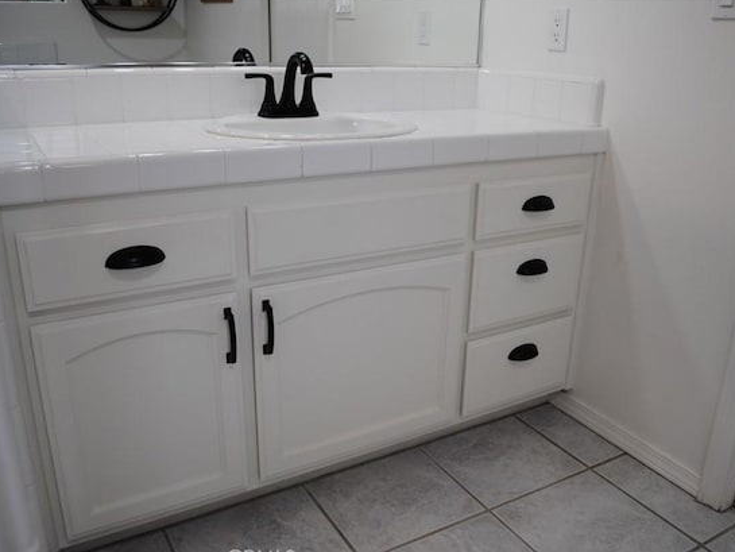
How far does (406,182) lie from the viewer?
4.99ft

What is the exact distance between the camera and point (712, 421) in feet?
5.40

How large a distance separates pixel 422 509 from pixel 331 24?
1.26 meters

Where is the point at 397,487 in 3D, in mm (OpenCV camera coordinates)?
(73, 516, 1725)

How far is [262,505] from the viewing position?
5.42ft

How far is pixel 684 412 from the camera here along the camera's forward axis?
5.65ft

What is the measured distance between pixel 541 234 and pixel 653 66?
18.4 inches

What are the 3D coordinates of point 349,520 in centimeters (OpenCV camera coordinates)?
(-4, 56, 161)

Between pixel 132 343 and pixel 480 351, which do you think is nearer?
pixel 132 343

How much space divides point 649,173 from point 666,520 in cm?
82

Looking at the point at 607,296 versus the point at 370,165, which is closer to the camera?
the point at 370,165

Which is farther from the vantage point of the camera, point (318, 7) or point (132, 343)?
point (318, 7)

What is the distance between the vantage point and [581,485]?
1.75 meters

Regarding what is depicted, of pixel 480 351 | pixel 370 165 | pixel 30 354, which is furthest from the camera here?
pixel 480 351

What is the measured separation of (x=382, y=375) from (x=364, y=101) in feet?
2.63

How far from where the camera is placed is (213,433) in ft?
4.81

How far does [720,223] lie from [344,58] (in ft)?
3.45

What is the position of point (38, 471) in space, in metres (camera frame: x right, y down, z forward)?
(-0.60, 0.36, 1.30)

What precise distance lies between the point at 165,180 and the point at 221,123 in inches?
16.3

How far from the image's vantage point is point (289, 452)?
157 centimetres

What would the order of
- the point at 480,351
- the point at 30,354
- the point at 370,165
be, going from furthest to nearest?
the point at 480,351
the point at 370,165
the point at 30,354

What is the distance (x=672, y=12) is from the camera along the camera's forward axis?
1.59 meters

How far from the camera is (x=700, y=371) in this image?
5.46 ft
